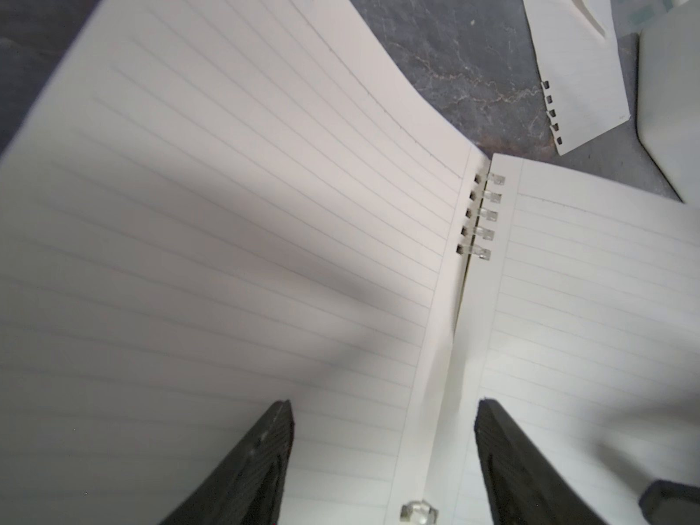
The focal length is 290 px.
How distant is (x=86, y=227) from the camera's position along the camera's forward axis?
80 millimetres

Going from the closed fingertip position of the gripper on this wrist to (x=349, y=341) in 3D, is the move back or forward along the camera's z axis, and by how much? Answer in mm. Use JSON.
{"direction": "forward", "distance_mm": 19}

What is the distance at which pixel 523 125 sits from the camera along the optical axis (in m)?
0.179

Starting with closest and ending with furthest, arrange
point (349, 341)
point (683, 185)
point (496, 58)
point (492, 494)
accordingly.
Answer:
1. point (492, 494)
2. point (349, 341)
3. point (496, 58)
4. point (683, 185)

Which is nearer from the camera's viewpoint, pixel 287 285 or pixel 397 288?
pixel 287 285

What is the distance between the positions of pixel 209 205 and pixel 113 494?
0.243 ft

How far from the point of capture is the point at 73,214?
79mm

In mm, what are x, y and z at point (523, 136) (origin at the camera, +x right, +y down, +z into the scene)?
(113, -77, 179)

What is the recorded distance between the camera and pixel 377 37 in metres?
0.124

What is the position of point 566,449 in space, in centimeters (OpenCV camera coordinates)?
(9.6, 7.7, 12.3)

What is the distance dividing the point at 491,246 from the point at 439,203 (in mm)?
37

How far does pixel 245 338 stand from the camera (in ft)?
0.319

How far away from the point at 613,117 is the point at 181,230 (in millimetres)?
367

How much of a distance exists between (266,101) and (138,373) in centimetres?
8.5

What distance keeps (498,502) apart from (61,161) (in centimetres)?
13.9

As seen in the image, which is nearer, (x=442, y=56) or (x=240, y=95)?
(x=240, y=95)

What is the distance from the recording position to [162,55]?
87 mm

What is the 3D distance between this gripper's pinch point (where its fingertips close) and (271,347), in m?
0.041

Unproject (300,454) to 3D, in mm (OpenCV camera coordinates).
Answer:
(-16, 62, 105)

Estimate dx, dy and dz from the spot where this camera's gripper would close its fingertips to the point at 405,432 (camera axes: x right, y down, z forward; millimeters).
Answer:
(16, 22, 32)

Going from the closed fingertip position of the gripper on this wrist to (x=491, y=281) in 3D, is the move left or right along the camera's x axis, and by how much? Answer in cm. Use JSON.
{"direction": "right", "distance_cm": 6.3}

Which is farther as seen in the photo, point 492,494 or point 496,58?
point 496,58

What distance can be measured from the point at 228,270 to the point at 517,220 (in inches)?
5.54

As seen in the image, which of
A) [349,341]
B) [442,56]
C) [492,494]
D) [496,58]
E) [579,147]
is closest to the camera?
[492,494]

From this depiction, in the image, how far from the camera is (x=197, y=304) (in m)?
0.091

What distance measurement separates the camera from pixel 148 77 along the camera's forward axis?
86 millimetres

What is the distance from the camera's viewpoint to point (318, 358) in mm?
109
